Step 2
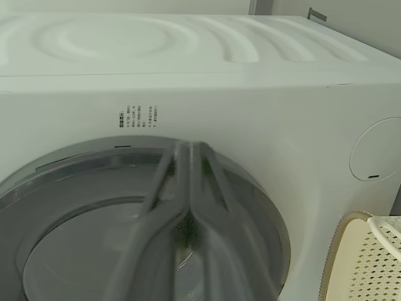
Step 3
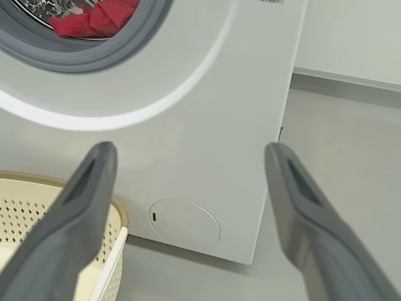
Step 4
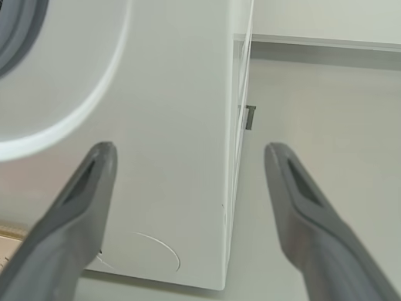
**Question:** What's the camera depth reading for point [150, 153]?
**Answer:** Roughly 32.8 centimeters

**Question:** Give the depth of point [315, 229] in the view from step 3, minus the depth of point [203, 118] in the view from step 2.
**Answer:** -35.9 centimeters

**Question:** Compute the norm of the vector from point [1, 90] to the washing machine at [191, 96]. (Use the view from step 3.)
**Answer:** Roughly 27.1 centimeters

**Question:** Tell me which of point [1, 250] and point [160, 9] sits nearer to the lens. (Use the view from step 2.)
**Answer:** Point [1, 250]

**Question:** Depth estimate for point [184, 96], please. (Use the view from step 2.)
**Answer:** Roughly 43.2 centimeters

